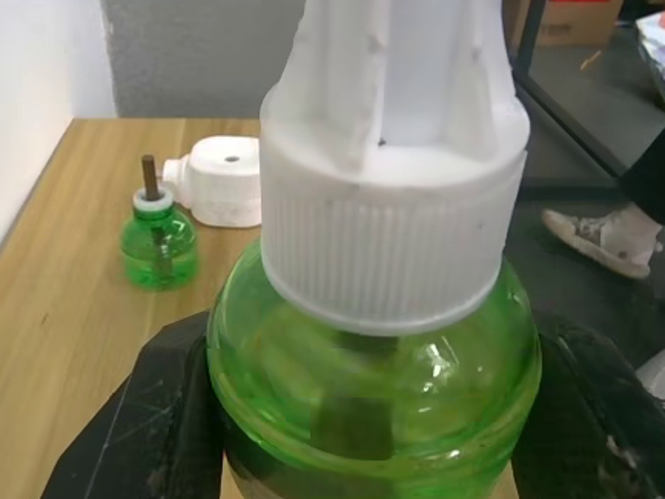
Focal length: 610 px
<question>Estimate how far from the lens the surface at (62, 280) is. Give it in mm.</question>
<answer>The camera is 347 millimetres from the surface at (62, 280).</answer>
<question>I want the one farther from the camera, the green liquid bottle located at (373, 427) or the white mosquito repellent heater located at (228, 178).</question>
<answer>The farther one is the white mosquito repellent heater.</answer>
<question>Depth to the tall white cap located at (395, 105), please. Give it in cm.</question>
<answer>The depth is 6 centimetres.</answer>
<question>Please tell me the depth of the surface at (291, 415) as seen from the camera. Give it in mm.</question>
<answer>65 millimetres, roughly.</answer>
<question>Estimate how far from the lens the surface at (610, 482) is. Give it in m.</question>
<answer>It's 0.06 metres away.</answer>
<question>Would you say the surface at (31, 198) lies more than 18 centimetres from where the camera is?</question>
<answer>Yes.</answer>
